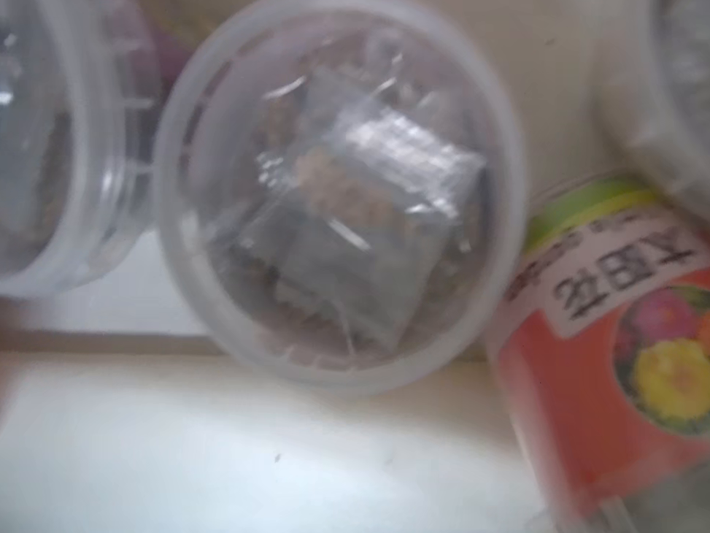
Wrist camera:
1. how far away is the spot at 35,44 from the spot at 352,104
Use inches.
Around 2.1 in.
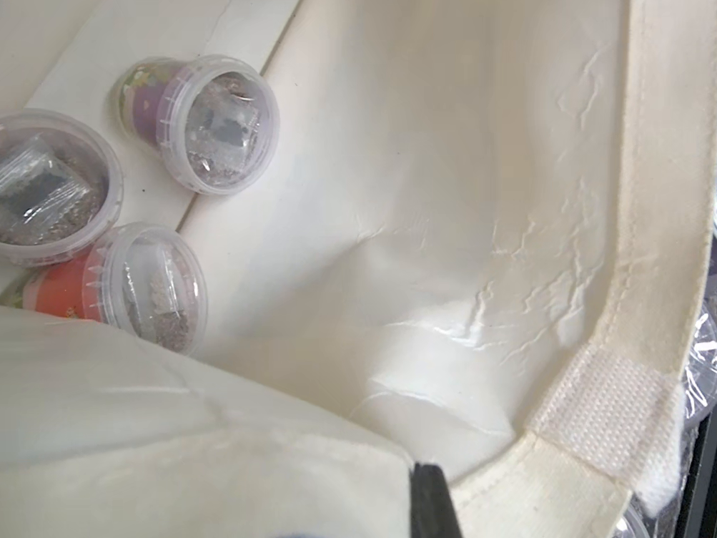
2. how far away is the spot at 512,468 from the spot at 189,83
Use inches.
Around 9.2 in.
